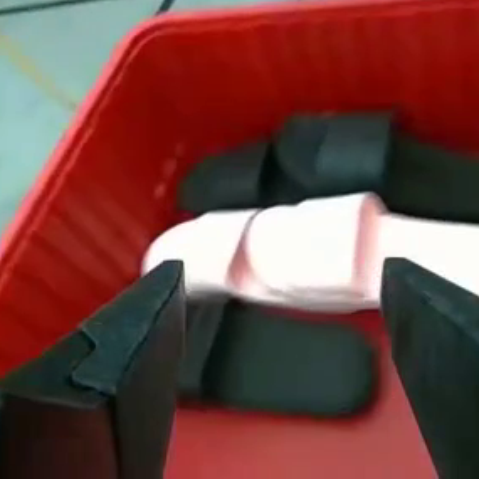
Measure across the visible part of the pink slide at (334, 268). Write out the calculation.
Physical span ≈ 10.6 cm
Opposite edges: (331, 196), (336, 311)
Apparent span = sqrt((336 - 331)^2 + (311 - 196)^2) = 115 px
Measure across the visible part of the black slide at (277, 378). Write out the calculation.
Physical span ≈ 8.4 cm
Opposite edges: (273, 412), (285, 317)
Apparent span = sqrt((285 - 273)^2 + (412 - 317)^2) = 96 px
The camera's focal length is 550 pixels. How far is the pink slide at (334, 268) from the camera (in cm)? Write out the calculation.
Distance = focal length * physical span / apparent span = 550 * 10.6 / 115 = 50.7 cm
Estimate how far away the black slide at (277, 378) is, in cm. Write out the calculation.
Distance = focal length * physical span / apparent span = 550 * 8.4 / 96 = 48.1 cm
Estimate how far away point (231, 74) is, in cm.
61.8
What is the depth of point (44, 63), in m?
2.782
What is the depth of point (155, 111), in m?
0.636
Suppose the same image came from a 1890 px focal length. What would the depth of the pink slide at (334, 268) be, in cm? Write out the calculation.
Distance = focal length * physical span / apparent span = 1890 * 10.6 / 115 = 174.2 cm
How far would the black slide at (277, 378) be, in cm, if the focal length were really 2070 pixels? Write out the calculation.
Distance = focal length * physical span / apparent span = 2070 * 8.4 / 96 = 181.1 cm
